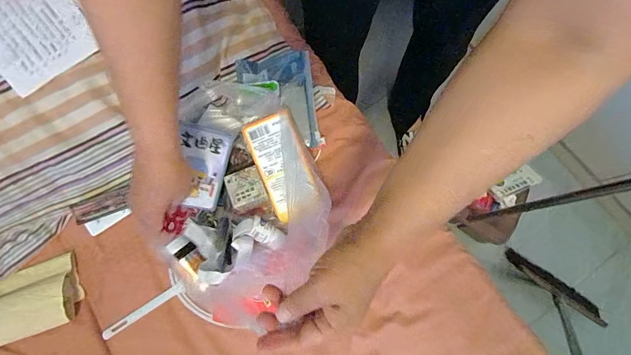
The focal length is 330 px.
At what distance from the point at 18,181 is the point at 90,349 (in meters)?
0.270

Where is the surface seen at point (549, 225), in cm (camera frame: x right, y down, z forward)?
(69.4, 14.1, 100.9)

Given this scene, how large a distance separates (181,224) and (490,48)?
43.9 cm

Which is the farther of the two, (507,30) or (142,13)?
(142,13)

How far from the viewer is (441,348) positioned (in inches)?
18.97

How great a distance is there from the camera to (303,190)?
48.2 cm

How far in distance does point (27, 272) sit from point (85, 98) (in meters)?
0.286

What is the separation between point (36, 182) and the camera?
0.472m

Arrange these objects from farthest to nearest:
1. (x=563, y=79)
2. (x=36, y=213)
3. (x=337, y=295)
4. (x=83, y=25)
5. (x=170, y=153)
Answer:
(x=36, y=213) > (x=83, y=25) > (x=170, y=153) > (x=337, y=295) > (x=563, y=79)

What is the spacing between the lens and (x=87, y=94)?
0.450 m

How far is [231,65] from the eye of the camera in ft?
1.699

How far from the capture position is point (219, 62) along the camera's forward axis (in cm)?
50.8

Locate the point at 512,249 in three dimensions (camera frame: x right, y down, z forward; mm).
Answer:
(593, 217, 1023)

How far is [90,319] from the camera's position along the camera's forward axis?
49.6cm

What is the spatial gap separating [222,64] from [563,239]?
107.2 centimetres

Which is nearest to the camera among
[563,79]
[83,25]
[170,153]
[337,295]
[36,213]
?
[563,79]

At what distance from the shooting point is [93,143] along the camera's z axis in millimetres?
471

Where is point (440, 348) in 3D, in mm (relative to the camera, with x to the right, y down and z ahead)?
(178, 245, 482)

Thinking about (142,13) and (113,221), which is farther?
(113,221)

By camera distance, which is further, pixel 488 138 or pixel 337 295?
pixel 337 295

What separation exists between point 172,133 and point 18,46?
0.948 ft

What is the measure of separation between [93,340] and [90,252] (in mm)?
131

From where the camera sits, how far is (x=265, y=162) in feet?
1.618
